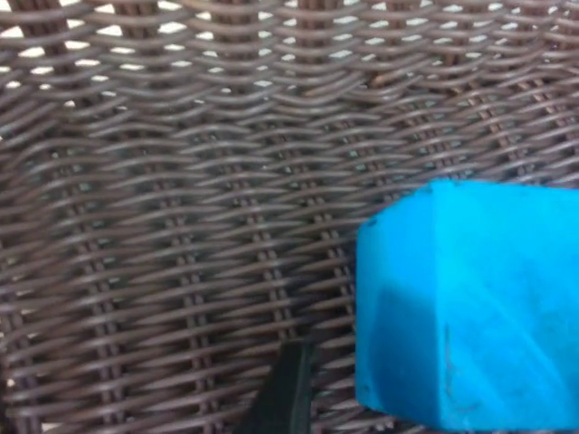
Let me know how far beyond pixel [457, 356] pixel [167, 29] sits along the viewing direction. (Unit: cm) 3 centimetres.
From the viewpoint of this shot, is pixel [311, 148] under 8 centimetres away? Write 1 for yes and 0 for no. 0
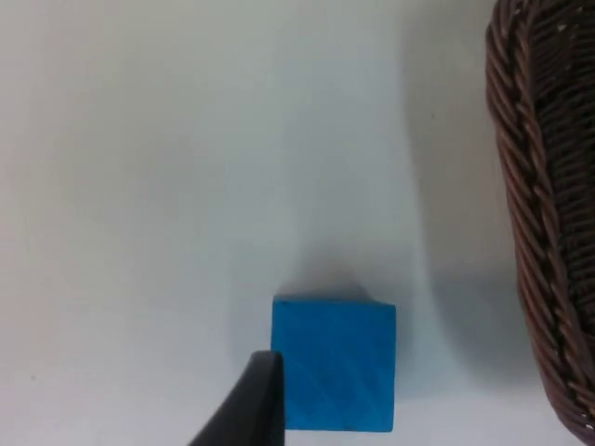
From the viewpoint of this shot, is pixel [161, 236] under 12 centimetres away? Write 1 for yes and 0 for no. 0
